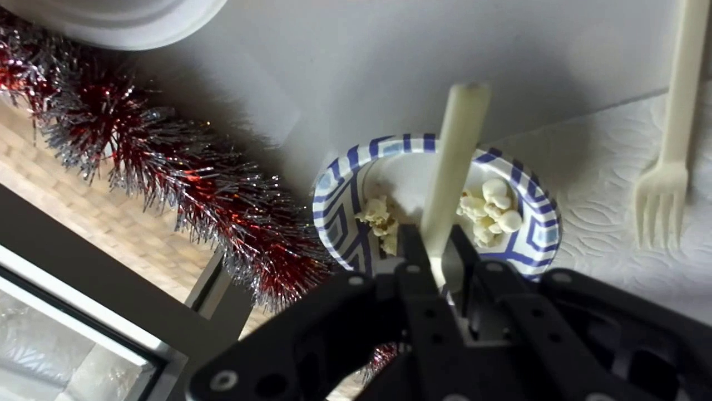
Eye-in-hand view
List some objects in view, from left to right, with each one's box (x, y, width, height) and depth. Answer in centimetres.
red silver tinsel garland: [0, 8, 335, 303]; 24.1 cm
blue patterned paper bowl: [313, 134, 248, 144]; 26.3 cm
popcorn: [355, 195, 34, 30]; 27.0 cm
popcorn: [372, 216, 27, 21]; 28.2 cm
popcorn: [381, 234, 16, 22]; 28.6 cm
popcorn: [459, 196, 28, 23]; 25.2 cm
popcorn: [482, 179, 25, 24]; 24.0 cm
popcorn: [483, 203, 20, 17]; 24.7 cm
popcorn: [489, 195, 23, 16]; 24.1 cm
popcorn: [497, 210, 26, 23]; 24.4 cm
white plastic fork: [634, 0, 76, 248]; 22.7 cm

